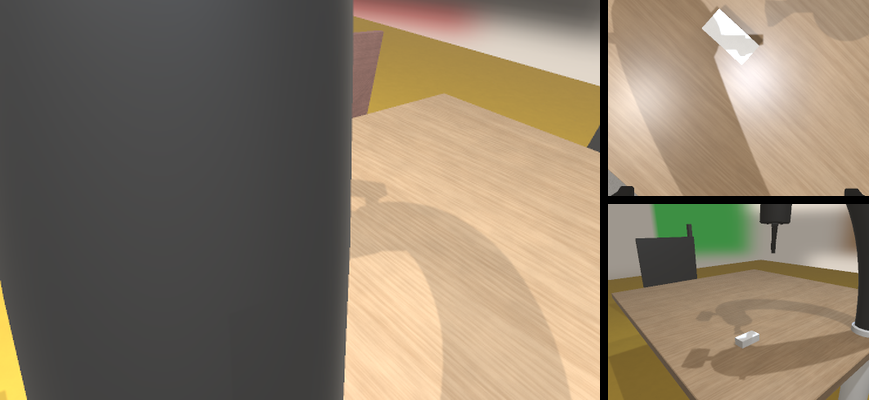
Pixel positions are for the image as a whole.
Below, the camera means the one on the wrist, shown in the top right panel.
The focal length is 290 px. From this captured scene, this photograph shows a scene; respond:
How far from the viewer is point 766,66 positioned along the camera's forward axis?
393 millimetres

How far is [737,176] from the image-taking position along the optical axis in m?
0.427

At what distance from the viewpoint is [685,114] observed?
401 millimetres

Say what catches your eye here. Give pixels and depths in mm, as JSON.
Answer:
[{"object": "block", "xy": [730, 36], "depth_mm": 359}]

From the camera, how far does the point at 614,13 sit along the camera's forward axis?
14.30 inches

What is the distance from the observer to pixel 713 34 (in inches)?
14.04

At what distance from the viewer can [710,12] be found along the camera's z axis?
371mm

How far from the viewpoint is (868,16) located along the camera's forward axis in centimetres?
38.7
